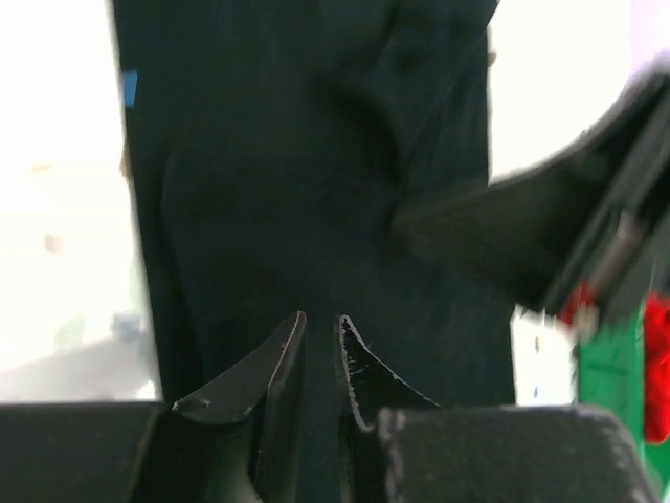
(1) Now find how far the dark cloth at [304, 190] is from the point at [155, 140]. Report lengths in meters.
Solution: 0.069 meters
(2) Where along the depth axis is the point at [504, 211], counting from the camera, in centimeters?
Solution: 17.3 centimeters, roughly.
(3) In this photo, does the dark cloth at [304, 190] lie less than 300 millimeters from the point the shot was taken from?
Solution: yep
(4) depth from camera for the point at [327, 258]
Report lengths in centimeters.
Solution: I'd estimate 20.7 centimeters.
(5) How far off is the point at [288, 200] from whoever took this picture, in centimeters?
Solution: Maybe 19.1 centimeters.
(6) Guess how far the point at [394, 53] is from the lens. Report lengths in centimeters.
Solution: 22.5 centimeters or so.
